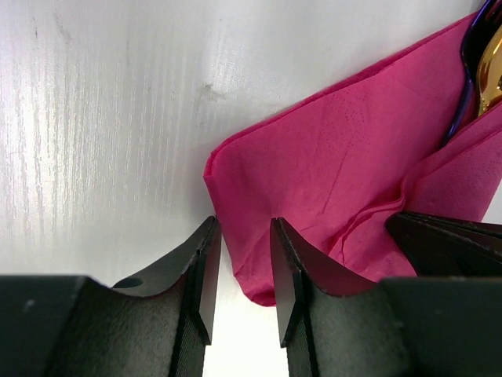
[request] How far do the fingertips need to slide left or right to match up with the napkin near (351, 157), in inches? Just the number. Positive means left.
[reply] -2.1
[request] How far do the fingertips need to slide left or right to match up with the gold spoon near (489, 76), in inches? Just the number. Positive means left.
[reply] -4.9
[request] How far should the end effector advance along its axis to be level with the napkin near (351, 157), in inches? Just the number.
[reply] 1.2
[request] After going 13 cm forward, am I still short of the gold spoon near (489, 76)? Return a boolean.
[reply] false
